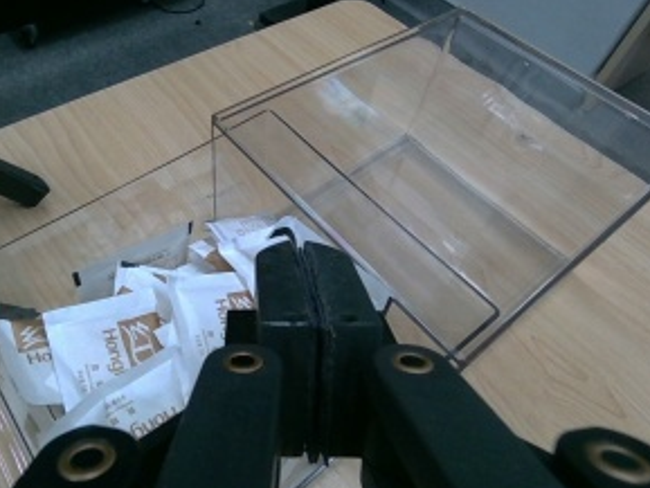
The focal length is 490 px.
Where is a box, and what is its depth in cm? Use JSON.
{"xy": [462, 163], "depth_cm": 36.9}
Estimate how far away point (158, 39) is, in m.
1.427
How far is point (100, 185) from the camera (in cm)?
34.9
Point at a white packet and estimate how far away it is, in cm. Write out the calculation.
Pixel: (102, 336)
Edge pixels: (55, 361), (156, 337)
Size in the image = √((156 − 55)² + (361 − 337)²) = 104 px
Real size ≈ 4.3 cm
Distance = focal length × real size / size in the image = 490 × 4.3 / 104 = 20.3 cm
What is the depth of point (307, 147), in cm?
23.0
